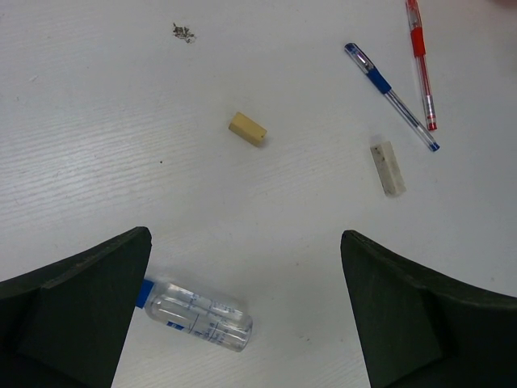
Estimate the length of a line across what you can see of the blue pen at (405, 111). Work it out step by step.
True span ≈ 14.8 cm
Edges: (348, 44), (437, 149)
Span in the image = √((437 − 348)² + (149 − 44)²) = 138 px
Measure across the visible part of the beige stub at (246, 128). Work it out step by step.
True span ≈ 3.1 cm
Edges: (233, 120), (262, 139)
Span in the image = √((262 − 233)² + (139 − 120)²) = 35 px
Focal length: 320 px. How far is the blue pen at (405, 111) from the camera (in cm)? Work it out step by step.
Depth = focal length × true span / span in the image = 320 × 14.8 / 138 = 34.3 cm
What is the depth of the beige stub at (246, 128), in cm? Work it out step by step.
Depth = focal length × true span / span in the image = 320 × 3.1 / 35 = 28.3 cm
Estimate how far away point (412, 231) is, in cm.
33.3
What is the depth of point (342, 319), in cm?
31.1
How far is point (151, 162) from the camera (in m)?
0.28
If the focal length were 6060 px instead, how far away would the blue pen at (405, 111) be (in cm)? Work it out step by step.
Depth = focal length × true span / span in the image = 6060 × 14.8 / 138 = 649.9 cm
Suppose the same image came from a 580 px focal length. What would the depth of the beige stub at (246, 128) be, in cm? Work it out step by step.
Depth = focal length × true span / span in the image = 580 × 3.1 / 35 = 51.4 cm
